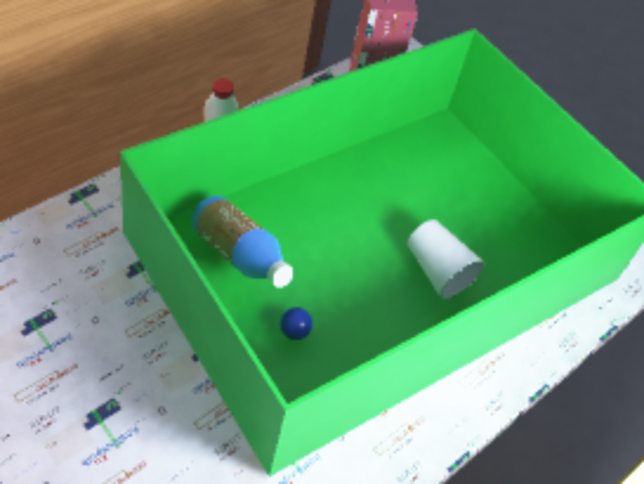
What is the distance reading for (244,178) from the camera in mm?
1262

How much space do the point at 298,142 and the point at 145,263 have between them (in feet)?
0.96

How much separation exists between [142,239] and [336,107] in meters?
0.35

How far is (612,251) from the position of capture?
3.783 feet

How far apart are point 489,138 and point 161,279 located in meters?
0.59

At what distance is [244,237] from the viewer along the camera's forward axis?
1.10 meters

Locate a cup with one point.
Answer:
[444, 258]

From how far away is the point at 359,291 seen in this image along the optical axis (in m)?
1.20

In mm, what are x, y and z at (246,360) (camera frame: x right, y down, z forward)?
(-82, 127, 940)

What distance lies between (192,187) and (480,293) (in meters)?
0.43

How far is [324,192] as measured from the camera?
129.9 cm

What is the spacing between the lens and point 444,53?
1.32 metres

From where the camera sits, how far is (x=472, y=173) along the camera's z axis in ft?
4.49

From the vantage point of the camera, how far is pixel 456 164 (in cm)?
137.6

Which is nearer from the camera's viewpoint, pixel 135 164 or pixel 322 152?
pixel 135 164

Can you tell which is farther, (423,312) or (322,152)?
(322,152)

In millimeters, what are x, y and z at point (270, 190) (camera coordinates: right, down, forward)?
(-78, -79, 1286)

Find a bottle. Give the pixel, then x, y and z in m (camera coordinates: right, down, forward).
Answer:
(241, 242), at (-0.103, -0.001, 1.102)
